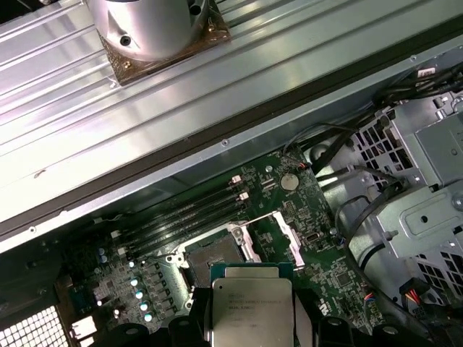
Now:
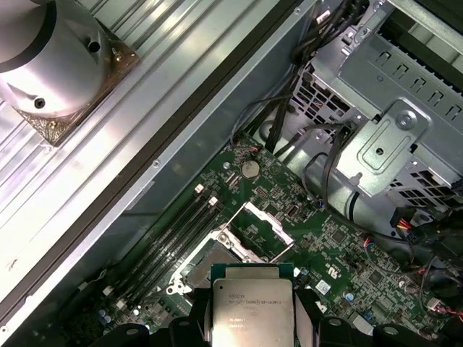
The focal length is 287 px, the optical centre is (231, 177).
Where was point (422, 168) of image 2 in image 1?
[457, 252]
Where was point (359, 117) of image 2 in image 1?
[417, 179]
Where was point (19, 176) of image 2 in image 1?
[78, 97]
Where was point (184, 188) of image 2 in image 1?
[221, 173]
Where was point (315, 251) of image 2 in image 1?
[316, 283]
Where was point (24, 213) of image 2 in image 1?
[69, 133]
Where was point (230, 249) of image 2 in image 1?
[240, 246]
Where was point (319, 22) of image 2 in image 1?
[420, 75]
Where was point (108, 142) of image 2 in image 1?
[169, 101]
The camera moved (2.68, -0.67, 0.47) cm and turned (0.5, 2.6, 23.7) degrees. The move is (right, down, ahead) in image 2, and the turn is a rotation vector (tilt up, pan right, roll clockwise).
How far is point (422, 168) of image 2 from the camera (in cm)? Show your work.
In image 1: (457, 252)
Lens distortion: small
Corrected for the turn = (457, 252) rotated by (-0.5, -2.6, -23.7) degrees = (448, 161)
Parallax in x = 448 - 422 = 26 px
Pixels from centre = 448 - 231 = 217 px
Depth = (focal length * move right - pixels from centre * move ahead) / parallax = (287 * 2.68 - 217 * 0.47) / 26 = (769.16 - 101.99) / 26 = 667.17 / 26 = 25.7 cm
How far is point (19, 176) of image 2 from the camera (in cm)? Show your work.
In image 1: (78, 97)
Lens distortion: small
Corrected for the turn = (78, 97) rotated by (-0.5, -2.6, -23.7) degrees = (42, 170)
Parallax in x = 42 - 19 = 23 px
Pixels from centre = 42 - 231 = -189 px
Depth = (focal length * move right - pixels from centre * move ahead) / parallax = (287 * 2.68 - (-189) * 0.47) / 23 = (769.16 - (-88.83)) / 23 = 857.99 / 23 = 37.3 cm
